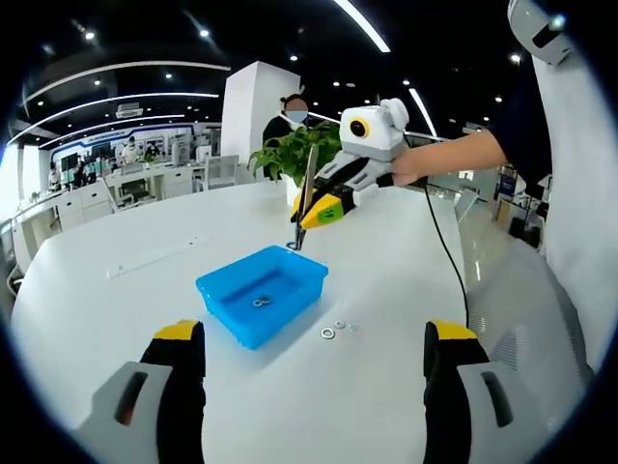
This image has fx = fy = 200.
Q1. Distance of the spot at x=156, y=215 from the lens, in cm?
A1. 61.3 cm

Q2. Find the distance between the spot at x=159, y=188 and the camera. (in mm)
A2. 2162 mm

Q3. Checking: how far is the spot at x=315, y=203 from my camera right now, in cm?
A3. 23.3 cm

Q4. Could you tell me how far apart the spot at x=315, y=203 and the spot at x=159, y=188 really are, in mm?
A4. 2902 mm

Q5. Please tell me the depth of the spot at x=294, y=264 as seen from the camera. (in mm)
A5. 344 mm

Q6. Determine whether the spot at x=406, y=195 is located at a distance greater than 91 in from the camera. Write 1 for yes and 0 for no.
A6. 0

